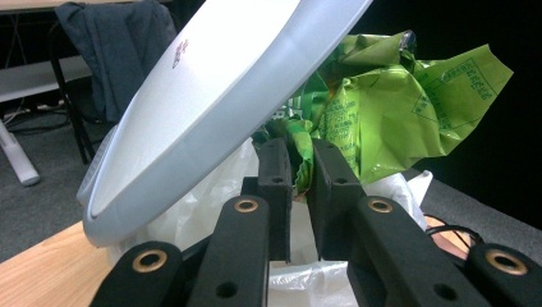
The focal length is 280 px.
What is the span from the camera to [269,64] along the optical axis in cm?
7.9

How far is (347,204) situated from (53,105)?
2254mm

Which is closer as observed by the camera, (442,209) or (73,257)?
(73,257)

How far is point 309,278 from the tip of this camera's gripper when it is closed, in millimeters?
66

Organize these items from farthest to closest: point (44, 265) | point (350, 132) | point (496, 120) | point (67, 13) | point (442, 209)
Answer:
point (442, 209)
point (496, 120)
point (67, 13)
point (44, 265)
point (350, 132)

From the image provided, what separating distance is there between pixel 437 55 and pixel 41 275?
135.0 centimetres

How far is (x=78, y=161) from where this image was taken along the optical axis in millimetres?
1442

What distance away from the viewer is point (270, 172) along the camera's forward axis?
0.277 ft

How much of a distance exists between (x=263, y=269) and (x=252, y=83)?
0.050 metres

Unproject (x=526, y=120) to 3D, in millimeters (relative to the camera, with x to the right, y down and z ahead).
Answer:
(933, -120, 1008)

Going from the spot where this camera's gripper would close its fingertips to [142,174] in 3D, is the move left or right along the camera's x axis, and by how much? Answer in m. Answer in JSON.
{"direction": "left", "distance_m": 0.049}

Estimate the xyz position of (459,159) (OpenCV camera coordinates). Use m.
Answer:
(0.837, 0.024, 1.224)

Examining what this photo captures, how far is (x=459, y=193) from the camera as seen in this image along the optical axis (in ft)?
4.179

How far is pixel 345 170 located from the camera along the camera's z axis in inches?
3.31

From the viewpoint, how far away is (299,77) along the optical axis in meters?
0.078

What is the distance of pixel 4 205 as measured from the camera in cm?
119.6

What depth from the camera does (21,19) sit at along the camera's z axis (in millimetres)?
1443

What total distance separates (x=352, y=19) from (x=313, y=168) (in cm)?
4.6

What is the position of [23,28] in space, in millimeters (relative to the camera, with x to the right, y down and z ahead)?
(-1314, -664, 1466)

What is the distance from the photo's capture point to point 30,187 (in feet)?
4.217

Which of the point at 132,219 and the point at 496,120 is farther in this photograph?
the point at 496,120

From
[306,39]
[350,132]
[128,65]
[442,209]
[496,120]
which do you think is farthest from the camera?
[442,209]

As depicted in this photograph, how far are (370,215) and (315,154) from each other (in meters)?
0.032

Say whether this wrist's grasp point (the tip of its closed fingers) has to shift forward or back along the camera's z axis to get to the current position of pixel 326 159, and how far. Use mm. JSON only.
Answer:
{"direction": "back", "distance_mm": 22}

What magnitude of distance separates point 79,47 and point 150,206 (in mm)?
930

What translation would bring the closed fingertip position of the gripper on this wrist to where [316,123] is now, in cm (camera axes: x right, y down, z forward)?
(1.1, -2.1, 1.0)

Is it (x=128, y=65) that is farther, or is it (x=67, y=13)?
(x=128, y=65)
